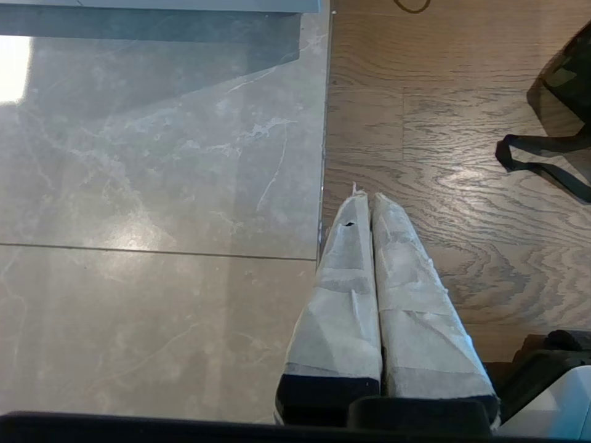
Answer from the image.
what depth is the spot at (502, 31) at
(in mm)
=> 650 mm.
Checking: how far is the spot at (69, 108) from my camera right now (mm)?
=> 716 mm.
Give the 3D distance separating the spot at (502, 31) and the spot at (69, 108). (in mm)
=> 752 mm.
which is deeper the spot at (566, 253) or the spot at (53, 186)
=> The spot at (53, 186).
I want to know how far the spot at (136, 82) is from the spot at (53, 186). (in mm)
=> 223 mm.
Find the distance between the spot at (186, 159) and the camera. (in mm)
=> 678 mm.
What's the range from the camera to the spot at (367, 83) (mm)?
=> 666 mm.
